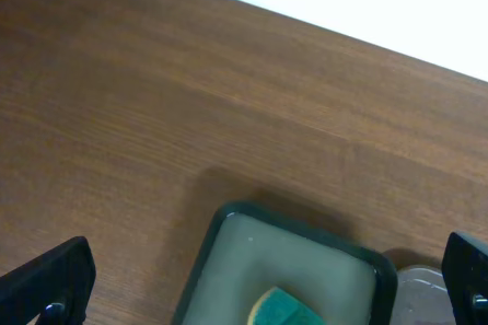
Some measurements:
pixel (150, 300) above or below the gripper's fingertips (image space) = below
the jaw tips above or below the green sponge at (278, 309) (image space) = above
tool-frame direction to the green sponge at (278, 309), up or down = down
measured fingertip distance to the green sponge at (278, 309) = 26.9 cm
